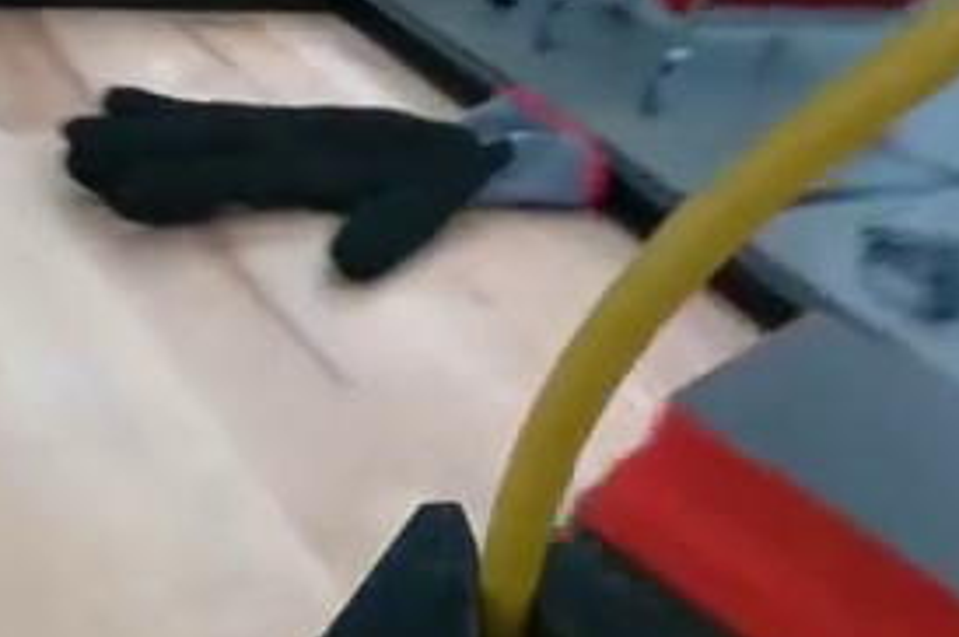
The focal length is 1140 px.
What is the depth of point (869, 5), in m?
3.248
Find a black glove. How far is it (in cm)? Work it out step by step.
Location: (180, 162)
Edge pixels: (73, 120), (454, 215)
Span in the image = √((454 - 73)² + (215 - 120)²) = 393 px
True span ≈ 14.4 cm
Depth = focal length × true span / span in the image = 1140 × 14.4 / 393 = 41.8 cm
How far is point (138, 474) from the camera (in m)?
0.291
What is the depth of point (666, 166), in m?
2.637
